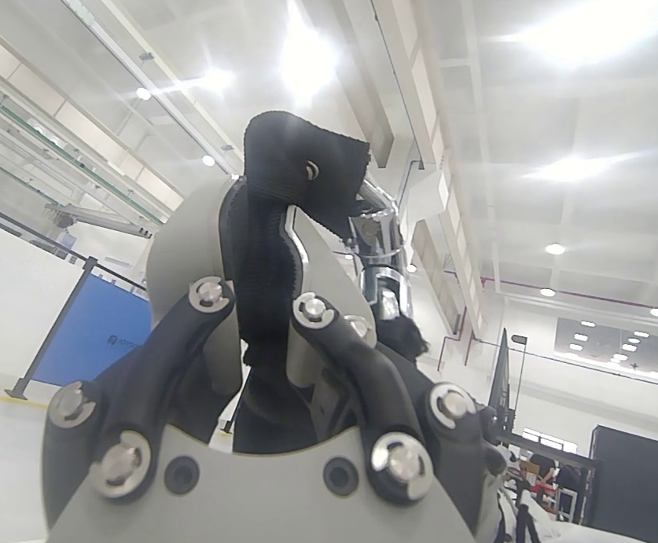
What's the depth to point (192, 123), in feet?
Answer:
16.3 ft.
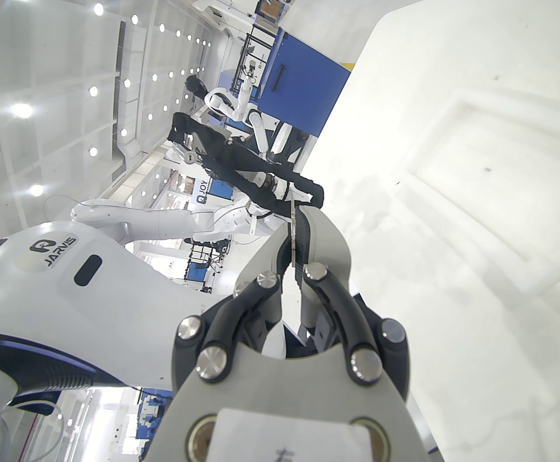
What's the depth to the key at (292, 229), in feet?
Answer:
0.4 ft.
